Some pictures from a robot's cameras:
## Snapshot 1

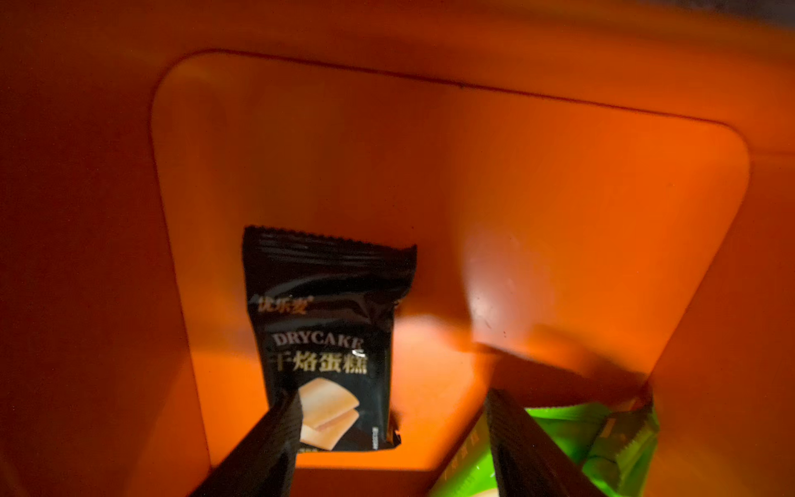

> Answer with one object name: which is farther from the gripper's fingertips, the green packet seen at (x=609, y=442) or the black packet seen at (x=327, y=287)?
The green packet
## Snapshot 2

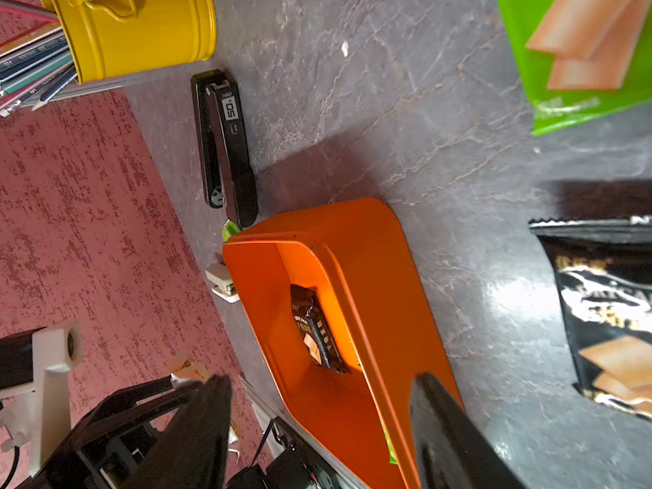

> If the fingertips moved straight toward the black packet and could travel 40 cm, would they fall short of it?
No
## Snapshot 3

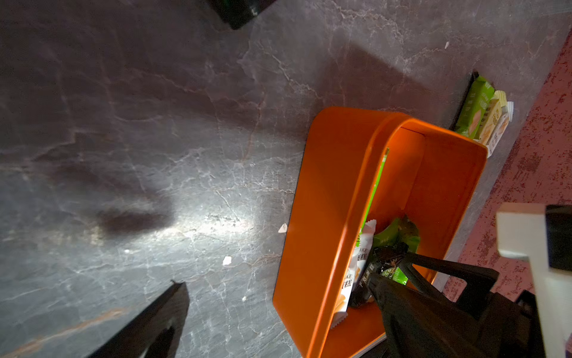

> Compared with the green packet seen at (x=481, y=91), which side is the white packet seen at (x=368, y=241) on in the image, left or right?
Left
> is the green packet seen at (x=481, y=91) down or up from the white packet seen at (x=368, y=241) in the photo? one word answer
Up
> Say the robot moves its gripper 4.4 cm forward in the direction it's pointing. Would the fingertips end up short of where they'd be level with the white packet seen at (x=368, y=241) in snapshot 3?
Yes
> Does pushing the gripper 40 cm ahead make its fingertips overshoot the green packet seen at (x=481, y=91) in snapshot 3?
Yes
